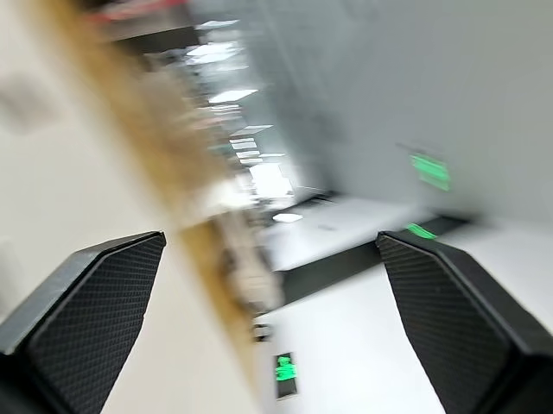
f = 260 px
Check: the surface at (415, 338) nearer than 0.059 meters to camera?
No.

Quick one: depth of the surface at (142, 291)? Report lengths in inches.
3.3 inches.

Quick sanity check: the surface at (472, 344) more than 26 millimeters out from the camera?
Yes.

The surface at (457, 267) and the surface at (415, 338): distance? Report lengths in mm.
28 millimeters.

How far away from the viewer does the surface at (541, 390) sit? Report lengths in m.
0.043 meters.

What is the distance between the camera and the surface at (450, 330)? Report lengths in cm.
6.3 centimeters.

